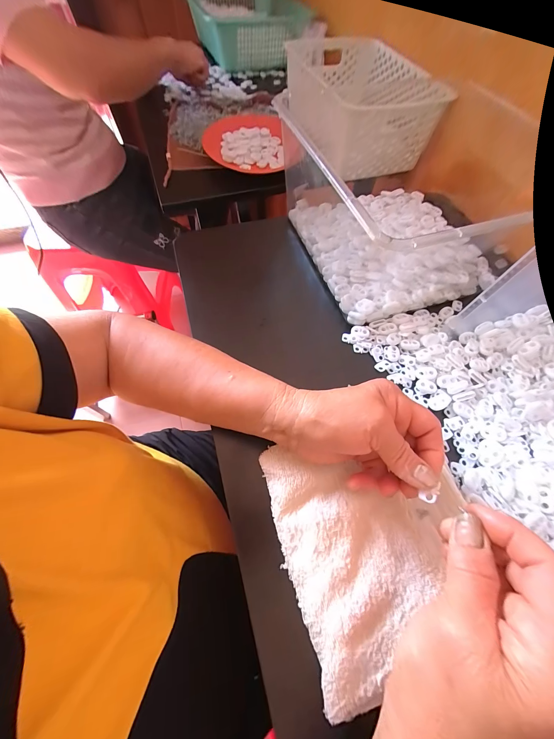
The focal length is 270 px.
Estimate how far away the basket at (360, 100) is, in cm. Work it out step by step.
Edge pixels: (288, 96), (455, 96)
Actual span: about 33.4 cm
Span in pixels = 455 - 288 = 167 px
Depth = focal length * actual span / span in pixels = 270 * 33.4 / 167 = 54.0 cm
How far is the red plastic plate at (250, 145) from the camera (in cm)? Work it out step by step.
Edge pixels: (201, 144), (282, 144)
Actual span: about 16.0 cm
Span in pixels = 282 - 201 = 81 px
Depth = focal length * actual span / span in pixels = 270 * 16.0 / 81 = 53.3 cm
